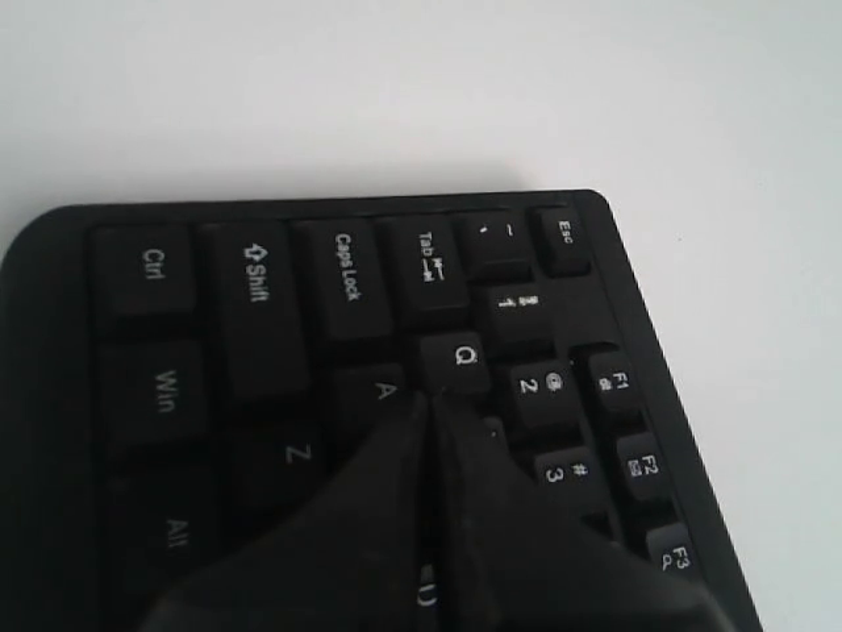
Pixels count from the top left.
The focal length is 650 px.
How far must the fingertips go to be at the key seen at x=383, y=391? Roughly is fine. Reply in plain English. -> The key seen at x=383, y=391 sits 2cm from the gripper's fingertips.
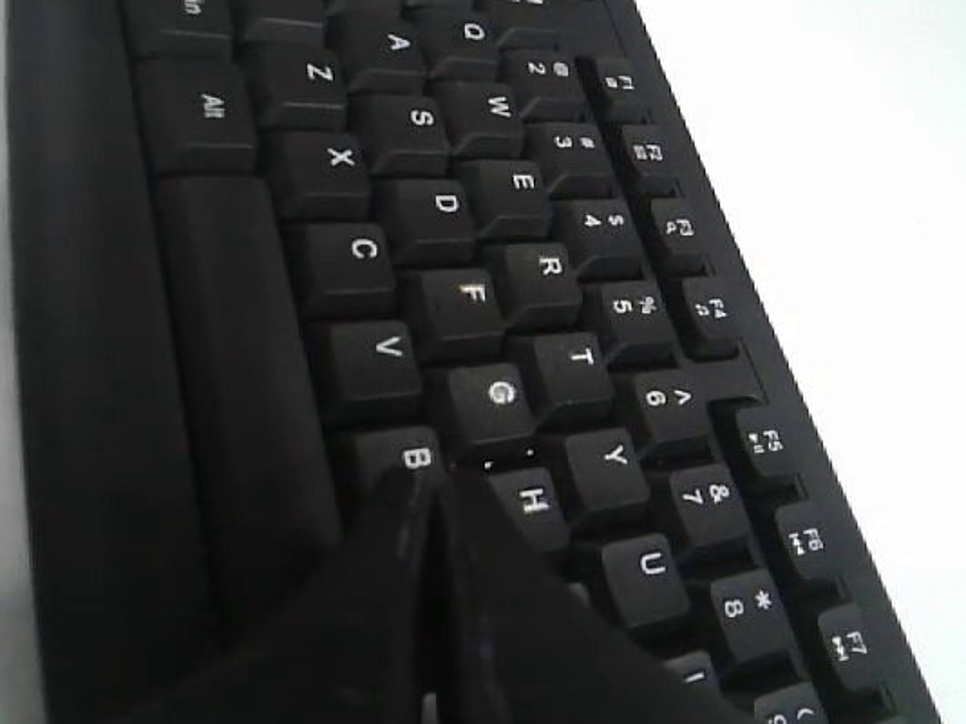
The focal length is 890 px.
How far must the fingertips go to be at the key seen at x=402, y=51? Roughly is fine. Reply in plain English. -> The key seen at x=402, y=51 sits 11cm from the gripper's fingertips.
